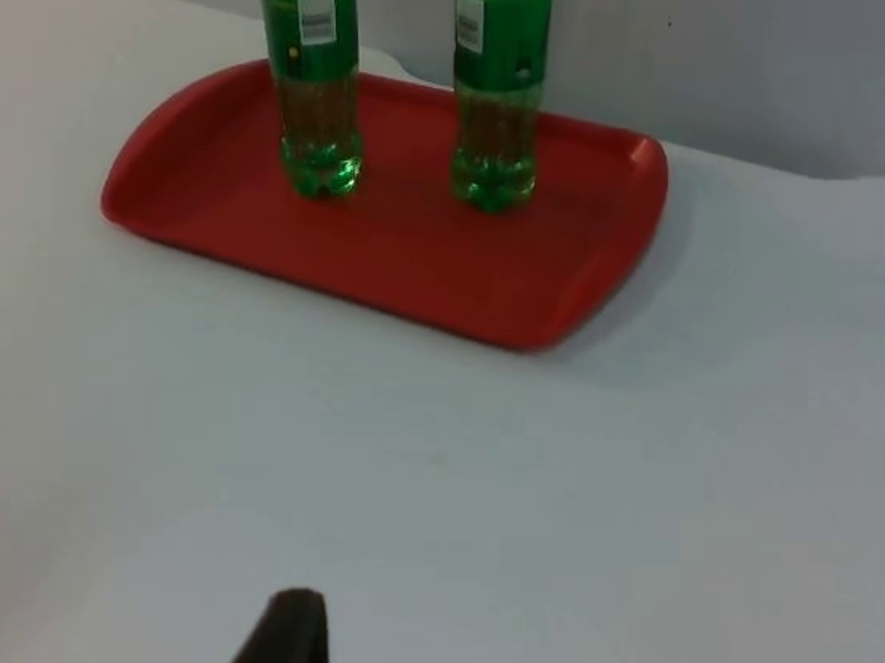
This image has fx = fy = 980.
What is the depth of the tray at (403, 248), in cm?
71.1
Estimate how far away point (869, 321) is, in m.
0.606
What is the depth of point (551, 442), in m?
0.546
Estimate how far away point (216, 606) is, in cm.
47.9
